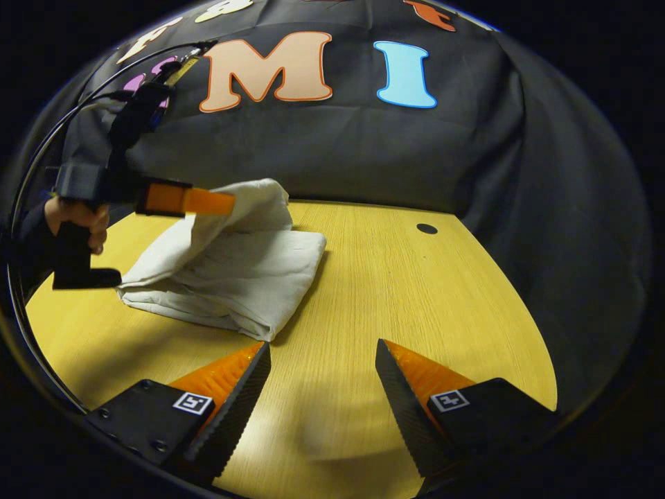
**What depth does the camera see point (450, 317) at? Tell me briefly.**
Maybe 28 centimetres.

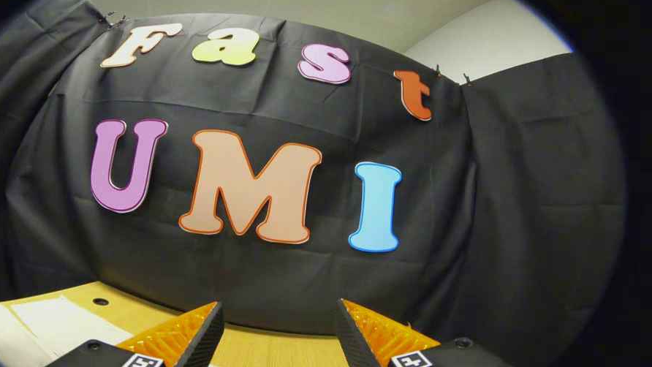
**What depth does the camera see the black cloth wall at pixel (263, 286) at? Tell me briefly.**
Maybe 55 centimetres.

